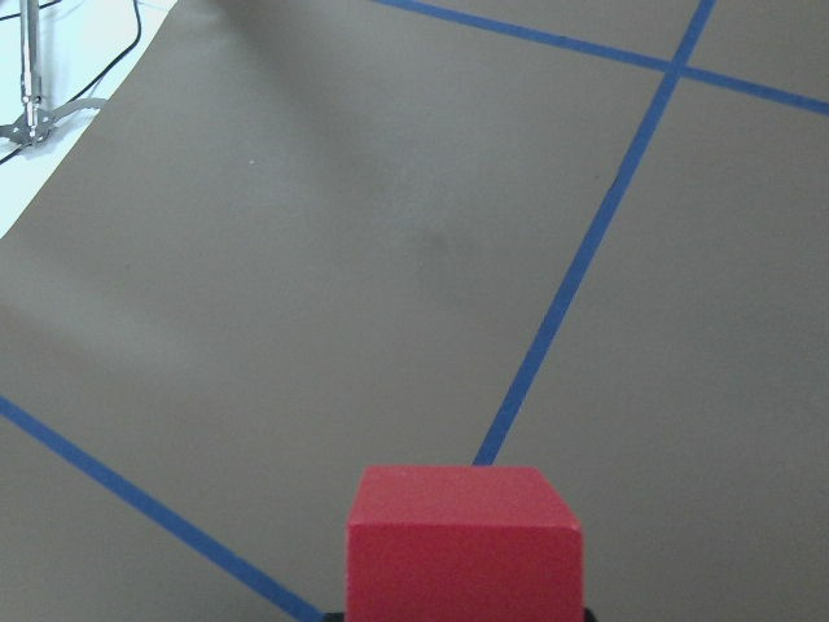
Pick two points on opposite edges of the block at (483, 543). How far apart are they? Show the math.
Physical size ≈ 3.8 cm
Endpoints: (347, 543), (582, 543)
Size in the image = 582 - 347 = 235 px
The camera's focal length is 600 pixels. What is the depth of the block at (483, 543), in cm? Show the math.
Distance from the camera = focal length · physical size / size in the image = 600 · 3.8 / 235 = 9.7 cm
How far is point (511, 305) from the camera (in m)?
0.36
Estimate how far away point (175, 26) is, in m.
0.50
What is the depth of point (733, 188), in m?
0.36
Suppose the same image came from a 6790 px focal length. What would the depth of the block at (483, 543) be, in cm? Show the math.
Distance from the camera = focal length · physical size / size in the image = 6790 · 3.8 / 235 = 109.8 cm
